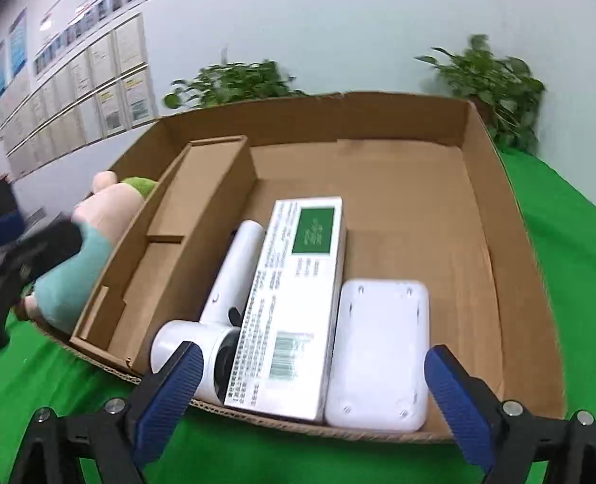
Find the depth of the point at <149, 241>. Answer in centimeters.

About 27.4 cm from the camera.

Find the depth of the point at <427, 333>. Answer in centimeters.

About 17.8 cm from the camera.

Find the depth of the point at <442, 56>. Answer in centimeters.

About 88.4 cm from the camera.

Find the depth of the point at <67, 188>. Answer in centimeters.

About 184.5 cm from the camera.

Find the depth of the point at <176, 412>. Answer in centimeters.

About 7.8 cm from the camera.

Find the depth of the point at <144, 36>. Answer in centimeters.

About 110.2 cm from the camera.

